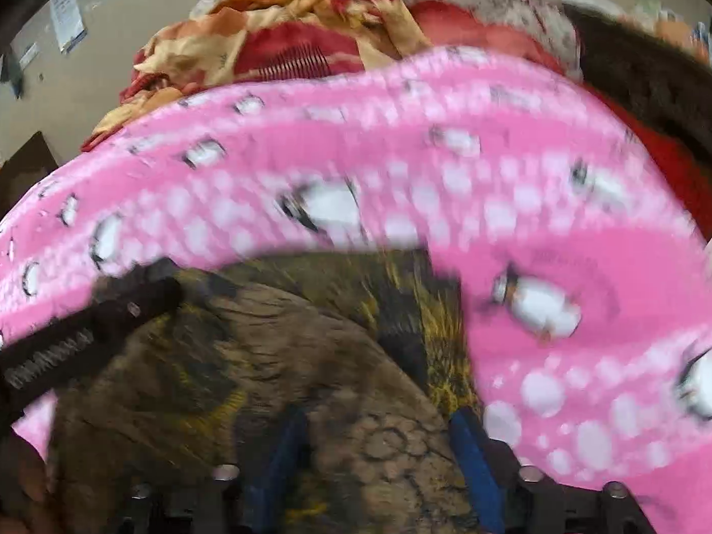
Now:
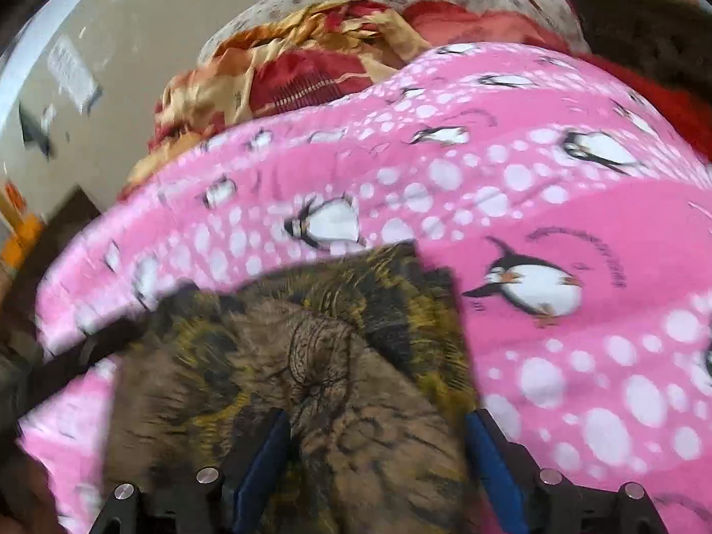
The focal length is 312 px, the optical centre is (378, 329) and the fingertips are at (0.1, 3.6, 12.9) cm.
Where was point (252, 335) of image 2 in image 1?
[248, 328]
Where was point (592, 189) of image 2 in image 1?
[596, 220]
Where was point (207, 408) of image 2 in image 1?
[195, 406]
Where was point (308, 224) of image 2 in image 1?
[306, 204]
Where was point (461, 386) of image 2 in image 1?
[466, 394]
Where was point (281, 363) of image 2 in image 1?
[284, 362]
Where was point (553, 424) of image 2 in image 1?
[551, 432]
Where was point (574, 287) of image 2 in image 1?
[575, 310]
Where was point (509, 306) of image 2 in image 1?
[513, 320]
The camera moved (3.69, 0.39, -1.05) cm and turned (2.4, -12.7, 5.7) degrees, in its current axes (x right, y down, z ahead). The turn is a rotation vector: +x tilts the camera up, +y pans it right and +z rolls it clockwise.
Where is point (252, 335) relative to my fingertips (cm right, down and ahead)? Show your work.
Match in image 1: (248, 328)
Lens distortion: small
With the camera's turn undone = (248, 328) rotated by (-2.4, 12.7, -5.7) degrees = (324, 350)
Shift in x = 324 - 252 = 72 px
Pixels from centre = 324 - 378 = -54 px
Depth = (focal length * move right - pixels from centre * move ahead) / shift = (312 * 3.69 - (-54) * (-1.05)) / 72 = (1151.28 - 56.7) / 72 = 1094.58 / 72 = 15.2 cm
Right of the camera ≈ -6.4 cm
Down from the camera ≈ 0.3 cm
Offset = (right, down, depth) - fingertips = (-6.4, 0.3, 15.2) - (0.1, 3.6, 12.9) = (-6.5, -3.3, 2.3) cm
If I closed now, would that point be between the fingertips? no
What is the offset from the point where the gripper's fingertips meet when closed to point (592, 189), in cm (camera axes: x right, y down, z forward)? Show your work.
Match in image 1: (596, 220)
Lens distortion: large, but it mostly cancels out here
With the camera's turn undone = (596, 220) rotated by (-2.4, 12.7, -5.7) degrees = (700, 185)
Shift in x = 700 - 592 = 108 px
Pixels from centre = 700 - 378 = 322 px
Depth = (focal length * move right - pixels from centre * move ahead) / shift = (312 * 3.69 - 322 * (-1.05)) / 108 = (1151.28 - (-338.1)) / 108 = 1489.38 / 108 = 13.8 cm
Right of the camera ≈ 12.7 cm
Down from the camera ≈ -8.3 cm
Offset = (right, down, depth) - fingertips = (12.7, -8.3, 13.8) - (0.1, 3.6, 12.9) = (12.6, -11.9, 0.9) cm
If I closed now, would that point be between the fingertips? no
